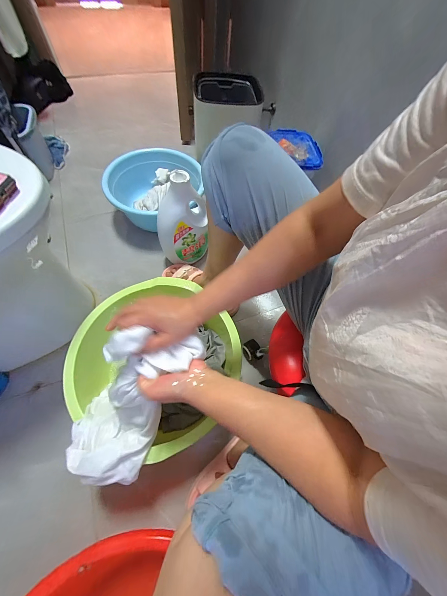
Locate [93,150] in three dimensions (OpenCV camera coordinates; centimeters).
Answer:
(-62.0, -70.2, 108.6)

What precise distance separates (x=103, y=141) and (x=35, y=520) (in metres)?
1.379

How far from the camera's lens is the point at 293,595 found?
0.567 ft

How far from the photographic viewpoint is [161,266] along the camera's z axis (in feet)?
2.650

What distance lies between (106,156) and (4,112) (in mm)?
420

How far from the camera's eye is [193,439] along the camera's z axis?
0.444m

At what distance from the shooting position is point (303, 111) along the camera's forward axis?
133.2 centimetres

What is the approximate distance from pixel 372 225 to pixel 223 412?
0.887ft

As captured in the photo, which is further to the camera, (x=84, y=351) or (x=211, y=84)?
(x=211, y=84)

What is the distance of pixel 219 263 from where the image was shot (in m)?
0.648

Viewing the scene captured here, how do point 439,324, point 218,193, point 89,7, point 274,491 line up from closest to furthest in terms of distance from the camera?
point 439,324 < point 274,491 < point 218,193 < point 89,7

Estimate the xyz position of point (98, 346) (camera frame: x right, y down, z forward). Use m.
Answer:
(-0.354, 0.138, 0.643)

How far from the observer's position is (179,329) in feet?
1.158

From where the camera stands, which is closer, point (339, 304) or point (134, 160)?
point (339, 304)

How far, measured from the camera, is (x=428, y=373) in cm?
13.8

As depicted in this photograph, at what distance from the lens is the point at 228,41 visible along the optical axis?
1.567 meters

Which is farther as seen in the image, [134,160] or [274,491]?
[134,160]

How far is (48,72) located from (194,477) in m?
1.849

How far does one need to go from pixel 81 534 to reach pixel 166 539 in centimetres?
25.9

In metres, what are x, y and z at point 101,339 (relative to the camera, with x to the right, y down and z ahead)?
(-0.347, 0.120, 0.651)

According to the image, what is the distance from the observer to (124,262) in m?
0.818

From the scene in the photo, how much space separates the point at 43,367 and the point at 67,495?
317mm

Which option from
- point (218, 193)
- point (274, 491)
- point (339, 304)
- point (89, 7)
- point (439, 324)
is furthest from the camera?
point (89, 7)
